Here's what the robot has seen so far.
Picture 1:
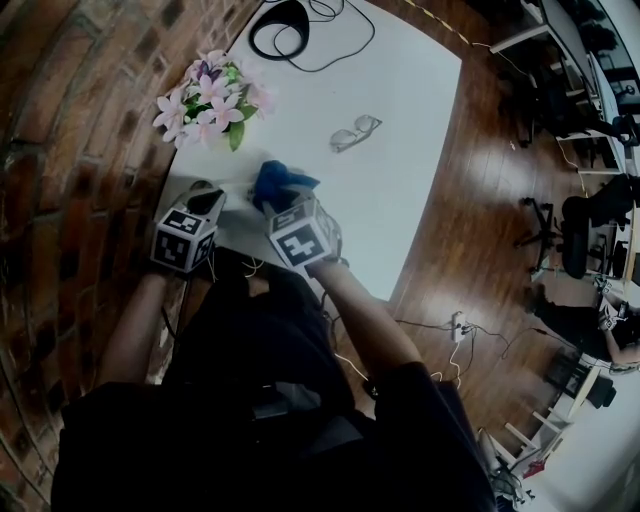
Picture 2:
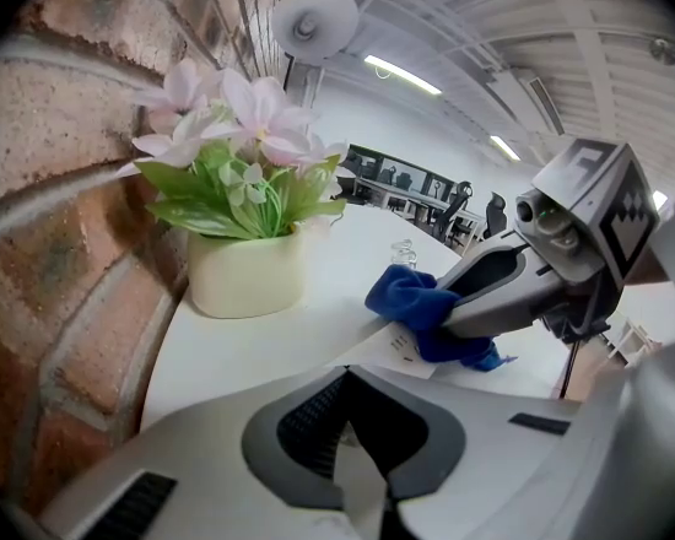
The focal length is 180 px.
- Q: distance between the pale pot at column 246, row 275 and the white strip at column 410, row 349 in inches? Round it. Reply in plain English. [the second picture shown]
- Straight-line distance, the pale pot at column 246, row 275 to the white strip at column 410, row 349: 6 in.
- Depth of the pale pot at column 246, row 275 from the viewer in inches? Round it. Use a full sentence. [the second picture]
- The pale pot at column 246, row 275 has a depth from the camera of 6 in.
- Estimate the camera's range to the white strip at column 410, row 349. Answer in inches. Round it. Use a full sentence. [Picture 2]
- The distance from the camera to the white strip at column 410, row 349 is 6 in.
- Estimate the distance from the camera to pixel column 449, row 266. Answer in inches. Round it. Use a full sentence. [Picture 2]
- Pixel column 449, row 266 has a depth from the camera of 15 in.
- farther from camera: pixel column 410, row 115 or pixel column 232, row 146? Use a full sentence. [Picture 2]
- Seen from the camera, of pixel column 410, row 115 and pixel column 232, row 146 the further one is pixel column 410, row 115.
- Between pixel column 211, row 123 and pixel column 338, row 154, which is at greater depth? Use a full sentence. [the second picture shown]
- Of pixel column 211, row 123 and pixel column 338, row 154, the one farther from the camera is pixel column 338, row 154.
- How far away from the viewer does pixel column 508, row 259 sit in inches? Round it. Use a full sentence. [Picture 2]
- By my estimate, pixel column 508, row 259 is 5 in from the camera.
